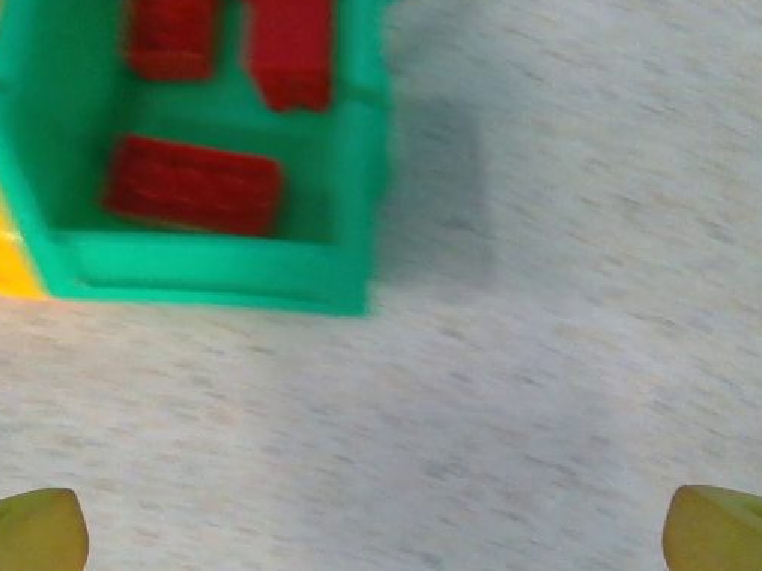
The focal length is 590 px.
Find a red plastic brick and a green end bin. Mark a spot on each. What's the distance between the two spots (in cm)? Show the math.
Red plastic brick: pixel (167, 182), depth ~ 22.3 cm
Green end bin: pixel (63, 95), depth ~ 20.6 cm
Offset in the image plane ~ 4.2 cm
Depth offset = 22.3 - 20.6 = 1.7 cm
Straight-line distance = sqrt(offset in the image plane**2 + depth offset**2) = sqrt(4.2**2 + 1.7**2) = 4.5 cm
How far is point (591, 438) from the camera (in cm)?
21.7
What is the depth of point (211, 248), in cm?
19.4
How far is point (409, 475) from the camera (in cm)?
22.1
